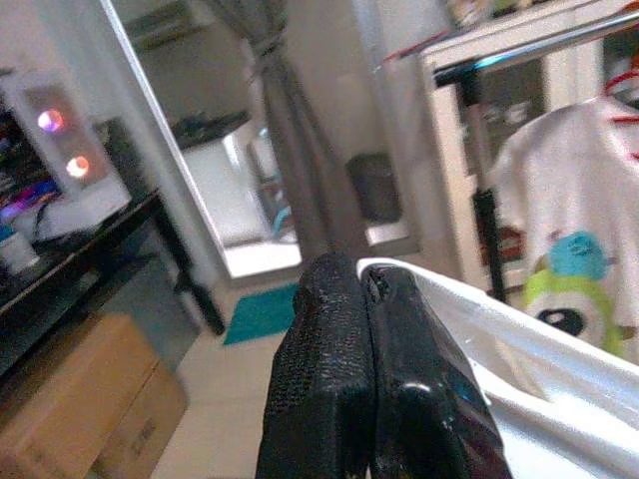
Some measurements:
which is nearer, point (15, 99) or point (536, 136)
point (536, 136)
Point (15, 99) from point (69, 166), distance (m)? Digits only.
0.195
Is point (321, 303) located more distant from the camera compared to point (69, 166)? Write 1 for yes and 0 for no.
0
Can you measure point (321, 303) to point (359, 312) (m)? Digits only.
0.007
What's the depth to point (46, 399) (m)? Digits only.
0.957
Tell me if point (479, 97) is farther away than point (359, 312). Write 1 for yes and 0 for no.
1
